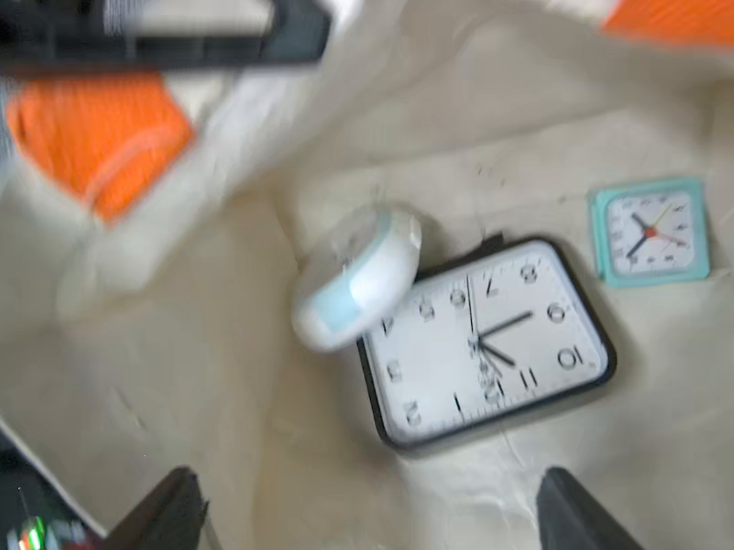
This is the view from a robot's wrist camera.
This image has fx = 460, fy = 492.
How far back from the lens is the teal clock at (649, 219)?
It's 30.4 centimeters away.
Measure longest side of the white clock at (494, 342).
Around 15.0 centimeters long.
